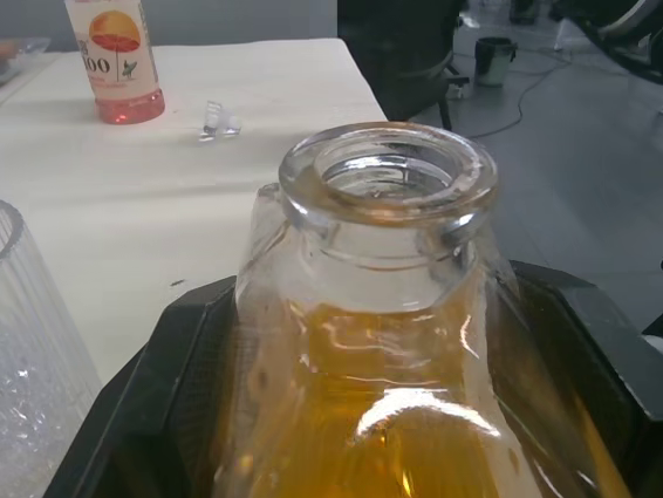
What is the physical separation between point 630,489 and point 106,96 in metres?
0.462

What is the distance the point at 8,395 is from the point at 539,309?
5.64 inches

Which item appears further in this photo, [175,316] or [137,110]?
[137,110]

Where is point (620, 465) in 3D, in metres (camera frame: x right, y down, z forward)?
(0.039, 0.029, 0.063)

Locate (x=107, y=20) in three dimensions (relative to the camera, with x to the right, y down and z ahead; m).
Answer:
(-0.190, -0.193, 0.383)

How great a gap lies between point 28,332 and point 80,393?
0.037m

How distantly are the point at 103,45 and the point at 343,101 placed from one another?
223mm

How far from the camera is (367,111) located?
43.9 centimetres

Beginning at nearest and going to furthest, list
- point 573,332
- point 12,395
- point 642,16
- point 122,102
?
point 573,332
point 12,395
point 642,16
point 122,102

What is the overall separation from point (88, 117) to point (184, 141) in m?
0.119

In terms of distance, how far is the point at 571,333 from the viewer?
0.068 meters

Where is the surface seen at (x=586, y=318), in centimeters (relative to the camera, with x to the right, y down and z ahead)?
(3.8, 1.0, 6.8)

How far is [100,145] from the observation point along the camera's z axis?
389 millimetres

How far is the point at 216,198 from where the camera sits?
32.1cm

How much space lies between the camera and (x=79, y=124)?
0.425 meters

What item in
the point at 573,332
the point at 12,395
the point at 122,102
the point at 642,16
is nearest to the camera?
the point at 573,332

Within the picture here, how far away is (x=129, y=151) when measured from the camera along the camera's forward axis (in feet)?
1.251

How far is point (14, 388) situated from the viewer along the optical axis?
5.25 inches

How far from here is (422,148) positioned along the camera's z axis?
87 millimetres

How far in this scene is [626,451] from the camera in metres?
0.062

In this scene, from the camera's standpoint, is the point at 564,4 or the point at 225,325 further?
the point at 564,4

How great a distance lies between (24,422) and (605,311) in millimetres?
158
